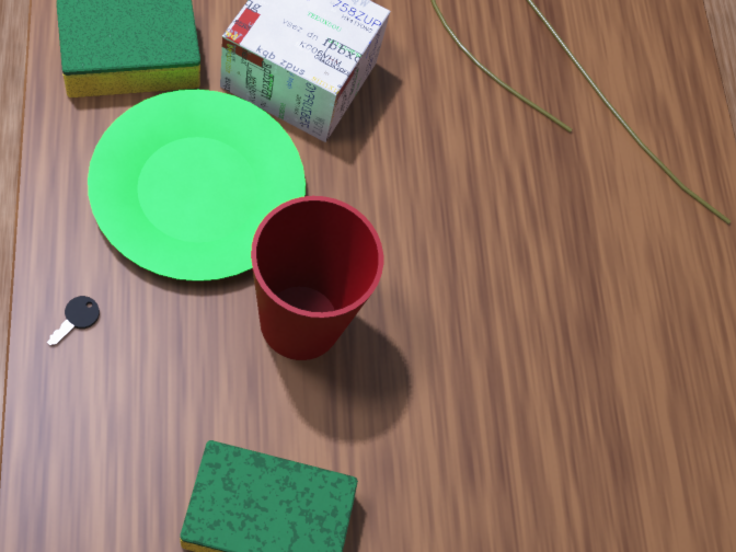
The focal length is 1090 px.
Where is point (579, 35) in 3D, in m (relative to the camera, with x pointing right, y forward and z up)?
(0.164, 0.845, 0.186)

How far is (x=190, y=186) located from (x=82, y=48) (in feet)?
0.389

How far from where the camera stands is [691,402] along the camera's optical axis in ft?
2.411

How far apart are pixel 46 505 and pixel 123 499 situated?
0.045m

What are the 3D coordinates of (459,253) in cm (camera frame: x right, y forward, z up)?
(6.3, 75.4, 1.6)

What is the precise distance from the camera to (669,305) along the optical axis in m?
0.762

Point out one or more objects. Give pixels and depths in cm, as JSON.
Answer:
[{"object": "plate", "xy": [191, 182], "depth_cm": 74.0}, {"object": "key", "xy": [77, 318], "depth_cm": 69.0}, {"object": "cup", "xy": [312, 273], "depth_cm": 70.5}, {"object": "sponge", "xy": [265, 504], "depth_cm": 63.3}]

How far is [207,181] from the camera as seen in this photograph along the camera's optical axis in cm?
74.2

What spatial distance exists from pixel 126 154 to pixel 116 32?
8.6cm

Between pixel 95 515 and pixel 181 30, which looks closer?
pixel 95 515

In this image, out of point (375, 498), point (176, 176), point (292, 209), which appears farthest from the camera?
point (176, 176)

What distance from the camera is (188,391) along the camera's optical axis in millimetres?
685

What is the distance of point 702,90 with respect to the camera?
841 millimetres

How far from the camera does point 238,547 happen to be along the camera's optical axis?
62.1 centimetres

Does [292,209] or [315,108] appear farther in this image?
[315,108]

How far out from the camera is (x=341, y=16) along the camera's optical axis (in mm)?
741

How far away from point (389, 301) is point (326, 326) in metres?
0.111

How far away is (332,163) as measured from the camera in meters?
0.767
